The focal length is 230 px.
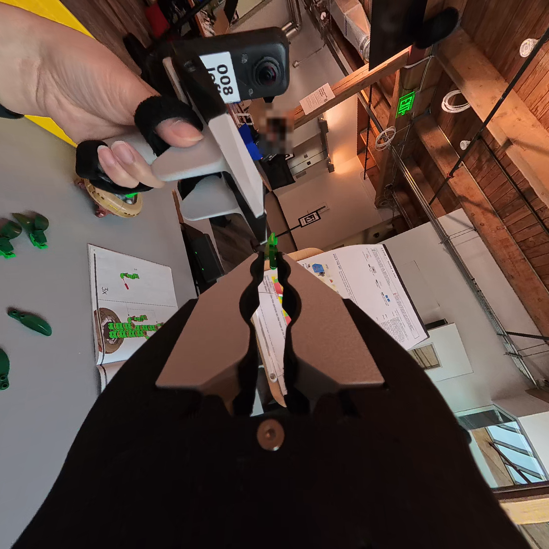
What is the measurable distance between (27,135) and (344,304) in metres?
0.545

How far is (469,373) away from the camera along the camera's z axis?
3.736 meters

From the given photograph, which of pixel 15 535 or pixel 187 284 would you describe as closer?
pixel 15 535

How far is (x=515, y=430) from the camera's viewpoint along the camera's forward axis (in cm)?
318.4

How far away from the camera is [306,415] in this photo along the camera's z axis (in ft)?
0.176

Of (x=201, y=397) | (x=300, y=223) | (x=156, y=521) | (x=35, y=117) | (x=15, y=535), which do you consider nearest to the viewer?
(x=156, y=521)

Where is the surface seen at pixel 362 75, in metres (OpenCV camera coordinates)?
(1.145, -2.595, 3.010)

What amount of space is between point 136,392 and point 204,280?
0.617 m

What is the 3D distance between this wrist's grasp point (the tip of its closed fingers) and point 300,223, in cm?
345.5

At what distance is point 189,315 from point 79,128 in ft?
0.606

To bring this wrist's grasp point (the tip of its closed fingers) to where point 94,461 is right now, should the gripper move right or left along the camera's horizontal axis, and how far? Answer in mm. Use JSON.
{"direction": "left", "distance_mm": 37}

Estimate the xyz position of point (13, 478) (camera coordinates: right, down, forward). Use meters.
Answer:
(-0.248, 0.194, 0.219)

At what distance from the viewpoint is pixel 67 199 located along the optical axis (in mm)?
378

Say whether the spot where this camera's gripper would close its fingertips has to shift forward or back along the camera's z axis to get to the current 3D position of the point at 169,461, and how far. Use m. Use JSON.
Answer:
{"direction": "back", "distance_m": 0.107}

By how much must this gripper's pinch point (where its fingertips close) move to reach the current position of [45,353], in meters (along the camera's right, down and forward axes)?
(-0.274, 0.108, 0.123)

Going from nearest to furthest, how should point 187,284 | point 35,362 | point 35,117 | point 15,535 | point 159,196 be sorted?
point 15,535 < point 35,362 < point 35,117 < point 187,284 < point 159,196

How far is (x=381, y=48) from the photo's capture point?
2697mm

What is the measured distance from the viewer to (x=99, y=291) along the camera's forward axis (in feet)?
1.200

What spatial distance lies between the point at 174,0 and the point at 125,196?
4.468 metres

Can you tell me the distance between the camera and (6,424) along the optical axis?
0.748 ft

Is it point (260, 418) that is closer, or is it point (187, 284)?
point (260, 418)

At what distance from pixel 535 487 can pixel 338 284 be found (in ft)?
10.471

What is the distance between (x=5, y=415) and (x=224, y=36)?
1.337ft

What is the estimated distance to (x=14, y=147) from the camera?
33.5 cm

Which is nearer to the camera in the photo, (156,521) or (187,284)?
(156,521)

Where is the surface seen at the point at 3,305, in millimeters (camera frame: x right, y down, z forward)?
(-305, 35, 259)

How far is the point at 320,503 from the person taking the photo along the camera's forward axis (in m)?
0.041
